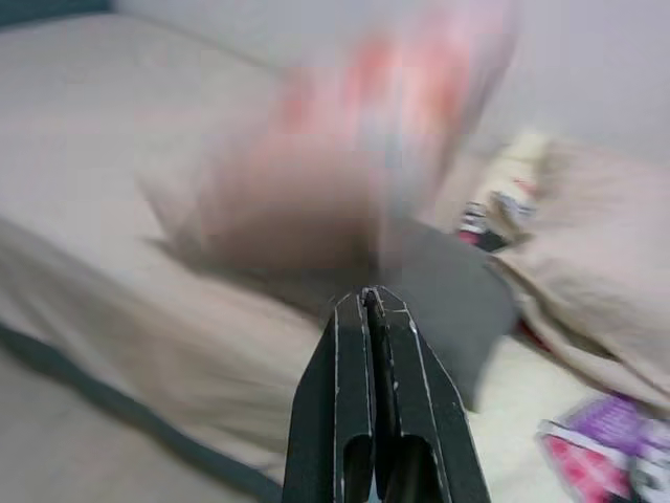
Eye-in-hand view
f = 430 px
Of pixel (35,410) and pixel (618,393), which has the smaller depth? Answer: pixel (618,393)
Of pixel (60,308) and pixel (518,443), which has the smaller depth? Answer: pixel (518,443)
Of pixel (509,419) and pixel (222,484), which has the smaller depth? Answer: pixel (509,419)
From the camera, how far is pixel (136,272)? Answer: about 61.5 centimeters
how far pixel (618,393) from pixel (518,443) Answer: about 18.6 centimeters
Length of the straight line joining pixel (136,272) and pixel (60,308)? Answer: about 18.1 centimeters
